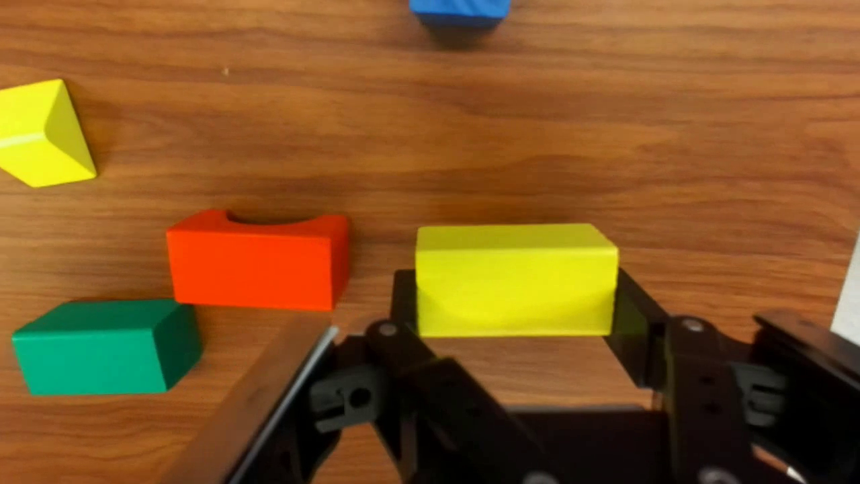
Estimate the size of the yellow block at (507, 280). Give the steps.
Physical span ≈ 6.0 cm
Edges: (416, 281), (616, 279)
Span in the image = sqrt((616 - 416)^2 + (281 - 279)^2) = 200 px
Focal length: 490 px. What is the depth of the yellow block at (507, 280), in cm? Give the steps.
Distance from the camera = focal length * physical span / span in the image = 490 * 6.0 / 200 = 14.7 cm
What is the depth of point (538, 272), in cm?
14.8
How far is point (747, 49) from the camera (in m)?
0.173
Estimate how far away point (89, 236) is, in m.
0.215
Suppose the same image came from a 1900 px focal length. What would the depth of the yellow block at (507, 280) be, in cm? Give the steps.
Distance from the camera = focal length * physical span / span in the image = 1900 * 6.0 / 200 = 57.0 cm
